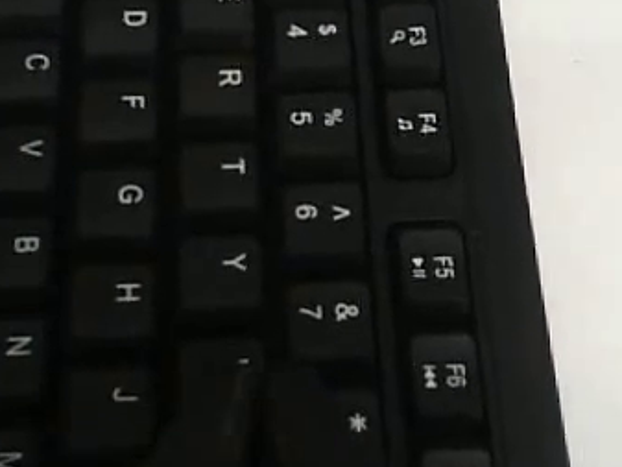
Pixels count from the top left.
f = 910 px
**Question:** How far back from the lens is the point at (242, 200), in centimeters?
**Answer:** Around 16.5 cm.

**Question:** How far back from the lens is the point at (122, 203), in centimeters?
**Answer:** Around 16.4 cm.

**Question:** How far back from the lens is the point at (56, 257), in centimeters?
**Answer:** Around 16.1 cm.

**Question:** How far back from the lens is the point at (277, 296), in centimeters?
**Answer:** Around 16.0 cm.

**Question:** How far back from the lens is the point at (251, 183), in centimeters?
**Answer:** Around 16.6 cm.

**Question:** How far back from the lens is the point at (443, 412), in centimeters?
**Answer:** Around 15.2 cm.

